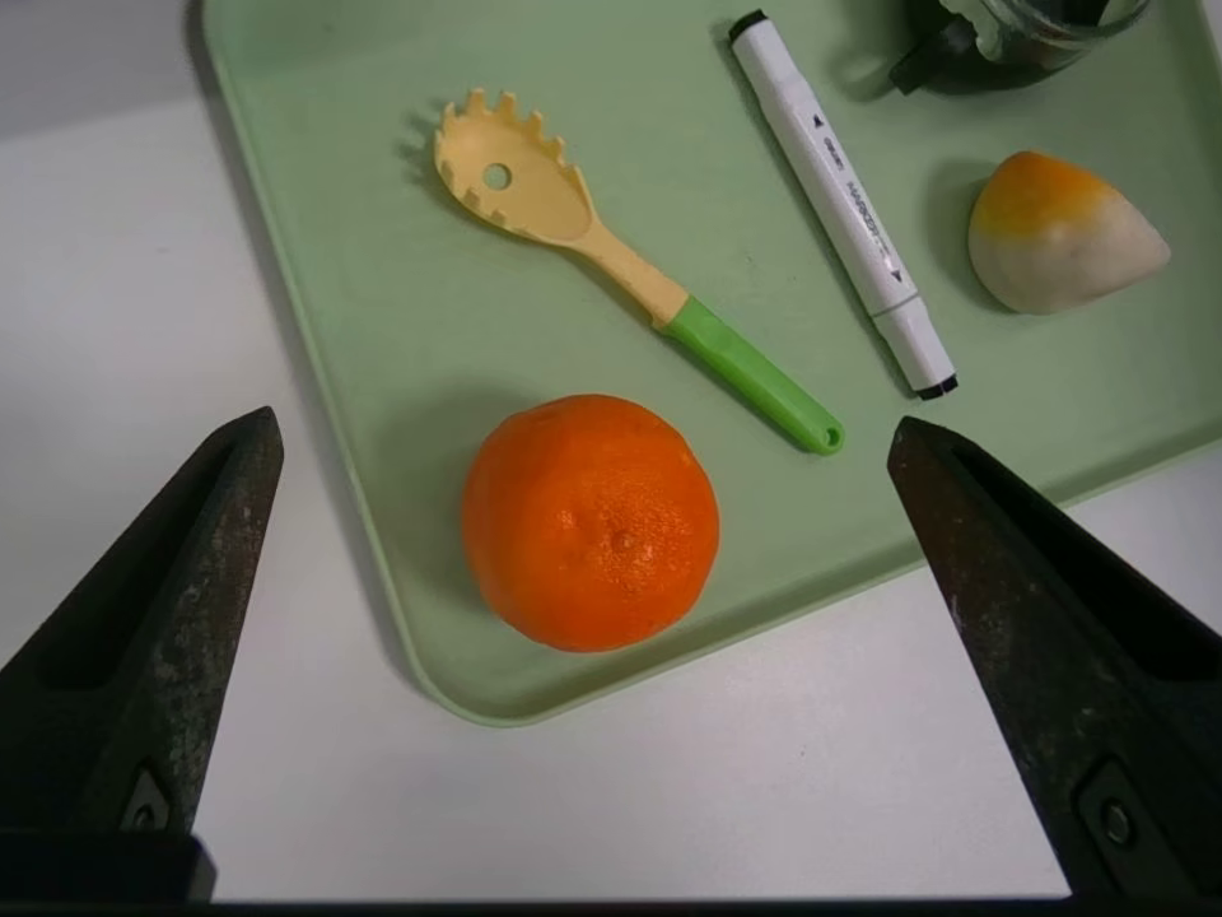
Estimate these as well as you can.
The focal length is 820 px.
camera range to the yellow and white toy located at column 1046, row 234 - 27.6 centimeters
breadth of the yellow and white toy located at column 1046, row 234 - 5.7 centimeters
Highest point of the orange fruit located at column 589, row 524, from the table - 7.5 centimeters
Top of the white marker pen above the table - 1.7 centimeters
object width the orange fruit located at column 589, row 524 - 6.8 centimeters
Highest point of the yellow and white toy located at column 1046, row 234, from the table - 4.9 centimeters
